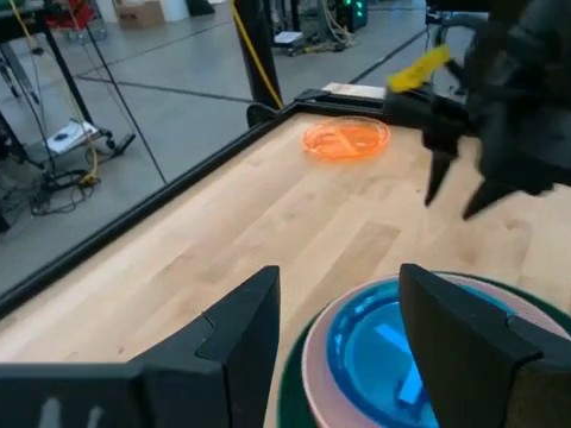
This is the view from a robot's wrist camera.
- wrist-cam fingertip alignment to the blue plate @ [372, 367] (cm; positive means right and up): +4.4, -15.3
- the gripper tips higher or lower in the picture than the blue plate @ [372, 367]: higher
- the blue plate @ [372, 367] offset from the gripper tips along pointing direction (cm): 14.1
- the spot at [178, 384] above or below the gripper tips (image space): below
